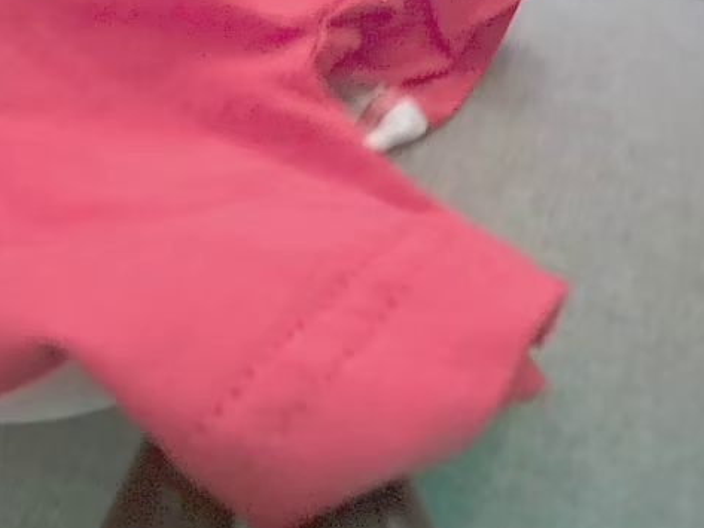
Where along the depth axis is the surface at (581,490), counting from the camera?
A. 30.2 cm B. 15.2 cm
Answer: B
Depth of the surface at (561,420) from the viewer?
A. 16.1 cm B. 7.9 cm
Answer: A
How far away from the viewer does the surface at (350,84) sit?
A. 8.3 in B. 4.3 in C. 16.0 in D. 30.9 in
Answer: A
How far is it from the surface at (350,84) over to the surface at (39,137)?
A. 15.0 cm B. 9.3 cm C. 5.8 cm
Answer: B
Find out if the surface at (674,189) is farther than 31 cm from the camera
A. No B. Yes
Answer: A
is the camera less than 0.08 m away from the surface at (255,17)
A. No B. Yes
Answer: A
